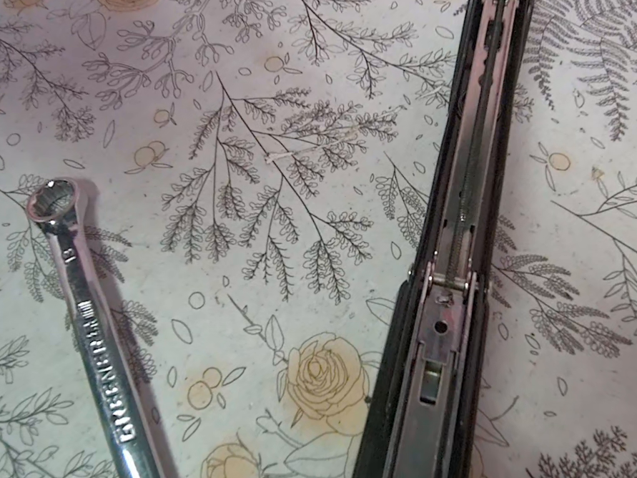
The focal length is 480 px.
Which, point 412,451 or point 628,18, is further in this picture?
point 628,18

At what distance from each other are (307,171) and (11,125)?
0.136 meters

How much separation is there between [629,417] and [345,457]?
9.2 cm

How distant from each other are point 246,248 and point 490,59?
0.115 metres

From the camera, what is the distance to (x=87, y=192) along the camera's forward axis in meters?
0.213

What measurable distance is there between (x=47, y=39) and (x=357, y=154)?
16.8 cm

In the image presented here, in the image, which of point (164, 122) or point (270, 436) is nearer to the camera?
point (270, 436)

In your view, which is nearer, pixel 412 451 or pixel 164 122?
pixel 412 451

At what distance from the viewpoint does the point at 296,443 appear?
0.156 metres

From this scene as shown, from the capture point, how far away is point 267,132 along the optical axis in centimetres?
21.3

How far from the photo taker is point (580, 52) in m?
0.209

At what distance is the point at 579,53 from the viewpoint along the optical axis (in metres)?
0.209

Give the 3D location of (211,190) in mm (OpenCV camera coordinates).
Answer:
(-41, -18, 203)

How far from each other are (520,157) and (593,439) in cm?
10.3

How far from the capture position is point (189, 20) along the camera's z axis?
9.90 inches

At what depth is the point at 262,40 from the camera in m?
0.238

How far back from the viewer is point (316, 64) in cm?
22.7

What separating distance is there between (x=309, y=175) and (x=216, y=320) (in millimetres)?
65

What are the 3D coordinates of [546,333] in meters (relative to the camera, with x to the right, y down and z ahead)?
(0.079, 0.031, 0.157)

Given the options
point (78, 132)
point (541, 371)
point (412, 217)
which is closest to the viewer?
point (541, 371)

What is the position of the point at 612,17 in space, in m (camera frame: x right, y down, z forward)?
(0.142, -0.100, 0.216)

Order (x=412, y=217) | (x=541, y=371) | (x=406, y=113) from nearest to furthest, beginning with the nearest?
(x=541, y=371) < (x=412, y=217) < (x=406, y=113)

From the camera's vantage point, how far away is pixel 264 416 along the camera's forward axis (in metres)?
0.161
